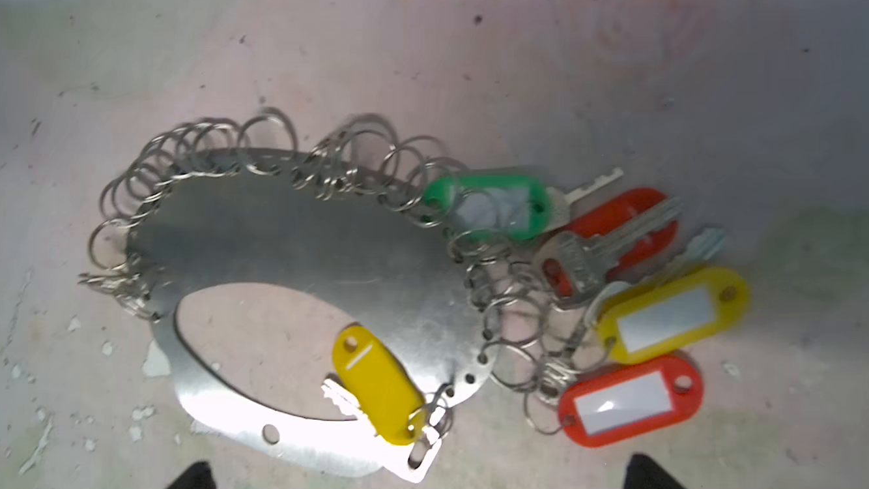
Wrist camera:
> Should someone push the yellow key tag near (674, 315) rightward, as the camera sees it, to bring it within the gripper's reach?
No
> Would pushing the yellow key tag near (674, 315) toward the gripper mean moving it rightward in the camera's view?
No
